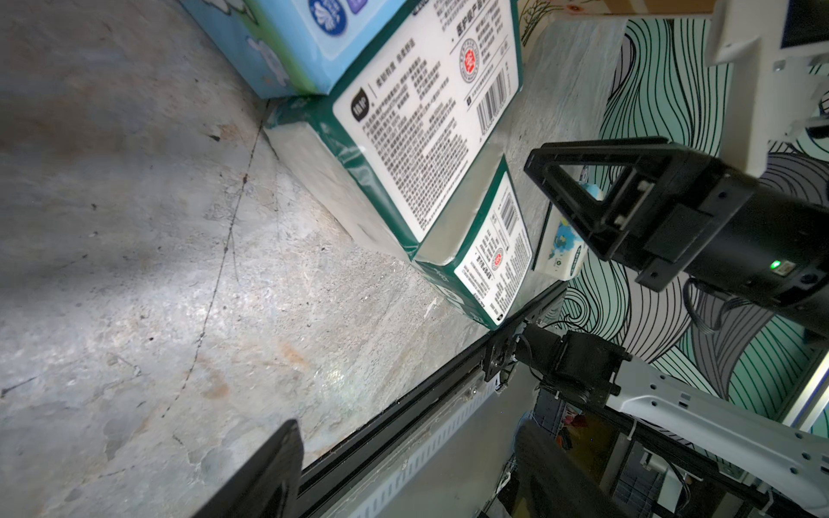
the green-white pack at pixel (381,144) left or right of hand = Left.
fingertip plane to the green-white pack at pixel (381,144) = 6.6cm.
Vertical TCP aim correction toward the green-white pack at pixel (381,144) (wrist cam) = Up.
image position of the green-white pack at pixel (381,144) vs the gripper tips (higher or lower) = Higher.
